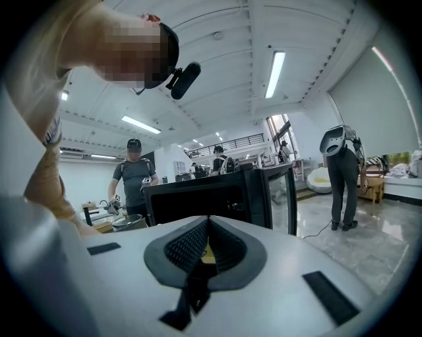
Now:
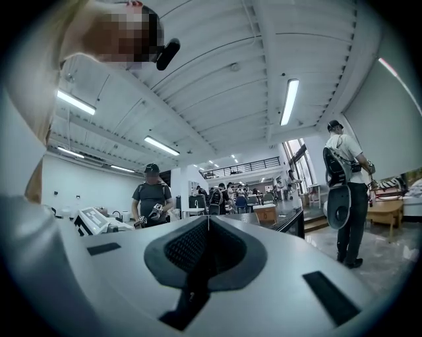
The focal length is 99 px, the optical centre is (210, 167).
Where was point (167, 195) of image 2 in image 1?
[152, 171]
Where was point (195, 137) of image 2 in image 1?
[176, 111]
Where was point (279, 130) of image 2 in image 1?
[263, 104]
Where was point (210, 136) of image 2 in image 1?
[192, 110]
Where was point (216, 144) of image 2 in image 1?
[199, 119]
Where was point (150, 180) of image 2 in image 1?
[133, 156]
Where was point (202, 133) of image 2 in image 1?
[183, 107]
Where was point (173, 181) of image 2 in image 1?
[157, 163]
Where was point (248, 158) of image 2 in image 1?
[232, 135]
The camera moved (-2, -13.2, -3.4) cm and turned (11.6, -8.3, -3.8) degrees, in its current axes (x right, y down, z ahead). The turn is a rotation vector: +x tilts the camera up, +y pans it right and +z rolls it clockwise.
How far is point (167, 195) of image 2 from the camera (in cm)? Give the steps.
In image 1: (152, 171)
Lens distortion: too large to triangulate
Estimated depth ≈ 132.3 cm
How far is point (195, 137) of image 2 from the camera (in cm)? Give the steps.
In image 1: (176, 111)
Lens distortion: too large to triangulate
Estimated depth ≈ 256.1 cm
